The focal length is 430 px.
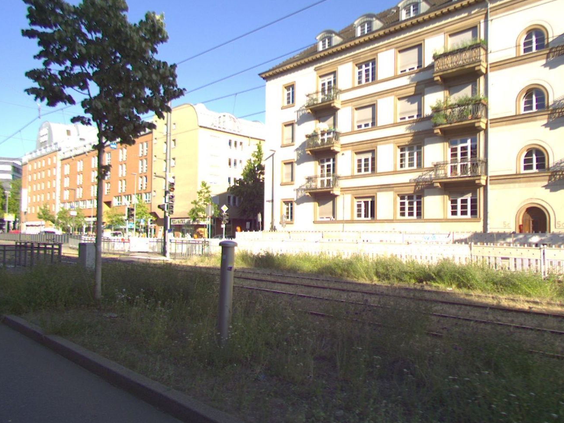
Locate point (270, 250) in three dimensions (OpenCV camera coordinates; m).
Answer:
(-0.51, 1.79, 20.34)

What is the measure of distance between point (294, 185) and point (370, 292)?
963 inches

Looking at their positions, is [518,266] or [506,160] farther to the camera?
[506,160]

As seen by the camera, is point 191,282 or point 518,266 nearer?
point 191,282

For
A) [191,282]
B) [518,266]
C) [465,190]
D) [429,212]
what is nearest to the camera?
[191,282]

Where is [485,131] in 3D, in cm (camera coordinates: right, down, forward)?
(1172, -447, 2408)

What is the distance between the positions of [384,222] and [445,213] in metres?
4.42

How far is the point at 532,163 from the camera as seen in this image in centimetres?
2447

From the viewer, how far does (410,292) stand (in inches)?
440

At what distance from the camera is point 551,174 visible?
2135 cm

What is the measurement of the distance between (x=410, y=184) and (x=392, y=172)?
1635mm

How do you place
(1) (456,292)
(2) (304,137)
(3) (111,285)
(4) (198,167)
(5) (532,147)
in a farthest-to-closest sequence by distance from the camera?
(4) (198,167) → (2) (304,137) → (5) (532,147) → (1) (456,292) → (3) (111,285)

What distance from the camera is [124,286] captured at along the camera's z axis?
8.98 meters

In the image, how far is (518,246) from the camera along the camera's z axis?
14.4 m

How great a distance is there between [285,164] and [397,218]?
1179cm

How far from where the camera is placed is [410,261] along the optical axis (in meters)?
14.4

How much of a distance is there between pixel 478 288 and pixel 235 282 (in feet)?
23.9

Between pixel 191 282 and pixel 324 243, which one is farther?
pixel 324 243

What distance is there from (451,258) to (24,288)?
11.8 meters

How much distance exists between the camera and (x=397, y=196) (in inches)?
1112

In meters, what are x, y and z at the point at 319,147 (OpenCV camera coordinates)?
(2.95, -4.82, 33.53)

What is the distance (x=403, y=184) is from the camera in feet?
91.5

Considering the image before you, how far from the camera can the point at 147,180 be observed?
72.8 m
